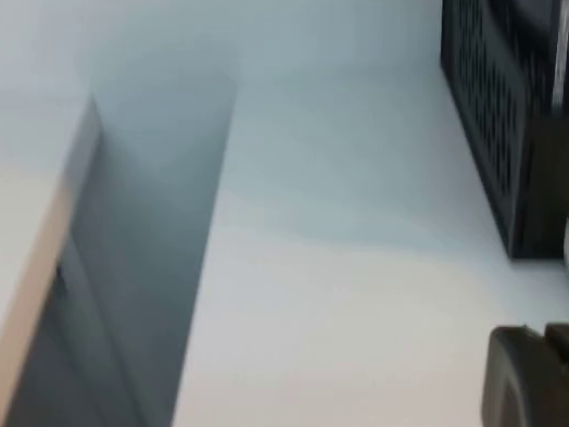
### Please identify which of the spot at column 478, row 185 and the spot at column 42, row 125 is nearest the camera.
The spot at column 478, row 185

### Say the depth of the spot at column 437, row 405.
Around 29.4 cm

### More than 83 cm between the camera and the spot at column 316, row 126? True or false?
False

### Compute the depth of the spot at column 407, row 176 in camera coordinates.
Around 45.0 cm

